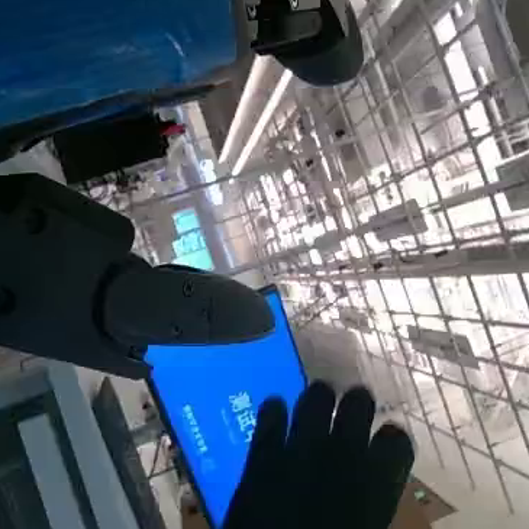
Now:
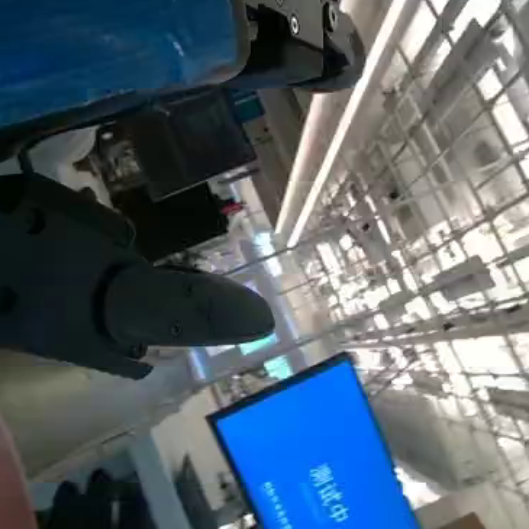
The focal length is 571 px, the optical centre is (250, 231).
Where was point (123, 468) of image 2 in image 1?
[41, 386]
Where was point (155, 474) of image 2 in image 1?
[72, 394]
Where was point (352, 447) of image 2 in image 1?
[273, 376]
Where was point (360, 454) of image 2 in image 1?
[279, 383]
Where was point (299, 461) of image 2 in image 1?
[220, 389]
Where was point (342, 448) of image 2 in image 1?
[263, 377]
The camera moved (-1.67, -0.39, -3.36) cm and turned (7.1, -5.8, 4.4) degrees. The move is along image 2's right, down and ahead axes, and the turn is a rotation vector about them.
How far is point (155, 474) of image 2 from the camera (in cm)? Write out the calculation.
In image 1: (72, 394)
Lens distortion: small
Corrected for the turn = (72, 394) rotated by (-7.1, 5.8, -4.4) degrees = (143, 480)
Disparity in x = 143 − 155 = -12 px
Pixels from centre = 143 − 250 = -107 px
Depth = (focal length × move right − pixels from centre × move ahead) / disparity = (571 × (-1.67) − (-107) × (-3.36)) / (-12) = (-953.57 − 359.52) / (-12) = -1313.09 / (-12) = 109.4 cm
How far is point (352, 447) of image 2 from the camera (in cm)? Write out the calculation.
In image 1: (273, 376)
Lens distortion: small
Corrected for the turn = (273, 376) rotated by (-7.1, 5.8, -4.4) degrees = (348, 452)
Disparity in y = 452 − 447 = 5 px, too small to triangulate
Depth ≈ 127.6 cm
